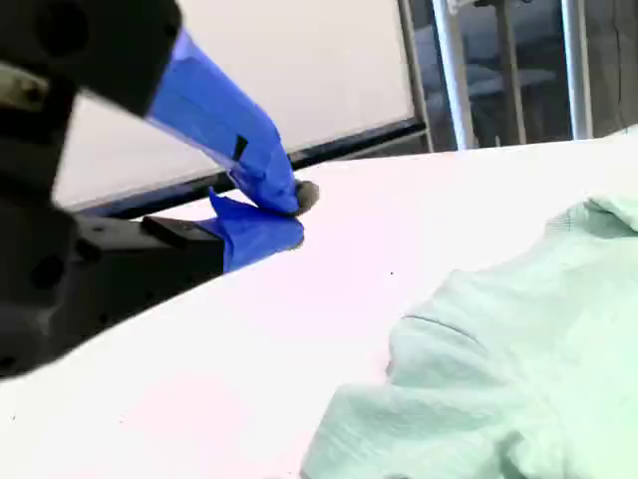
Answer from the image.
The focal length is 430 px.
I'd like the distance from the camera to point <305, 442>. Report lengths in cm. No need to be exact.
14
I'd like the distance from the camera to point <307, 449>. Report lengths in cm. No need to be exact.
13
I'd like the distance from the camera to point <318, 449>. Report lengths in cm. No need to be exact.
13
I'd like the distance from the camera to point <418, 459>. Report lengths in cm. No need to be exact.
12
